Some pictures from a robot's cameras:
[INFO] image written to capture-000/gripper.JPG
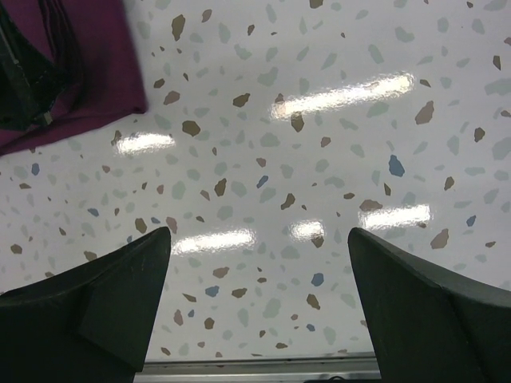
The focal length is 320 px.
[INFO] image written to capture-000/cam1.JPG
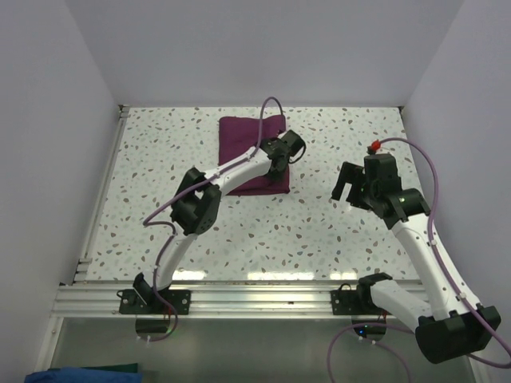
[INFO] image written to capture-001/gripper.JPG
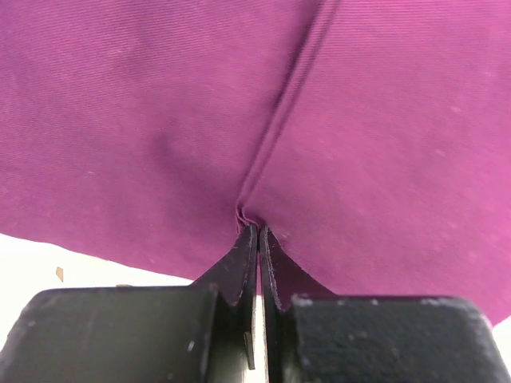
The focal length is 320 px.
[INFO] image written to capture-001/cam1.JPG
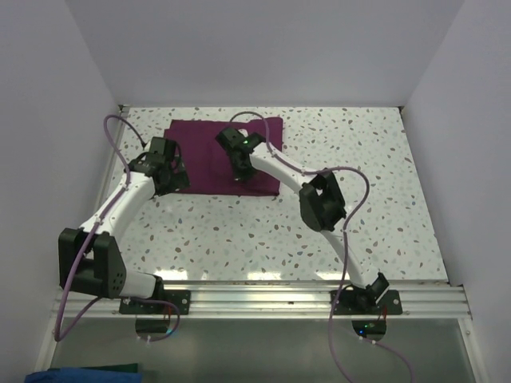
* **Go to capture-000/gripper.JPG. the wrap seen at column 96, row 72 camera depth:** 13 inches.
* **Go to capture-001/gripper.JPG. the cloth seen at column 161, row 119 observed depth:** 5 inches.
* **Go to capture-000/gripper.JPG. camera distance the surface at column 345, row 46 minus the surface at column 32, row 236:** -5 inches.
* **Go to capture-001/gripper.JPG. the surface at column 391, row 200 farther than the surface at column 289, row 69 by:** 1 inch.
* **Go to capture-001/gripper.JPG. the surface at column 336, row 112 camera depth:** 5 inches.
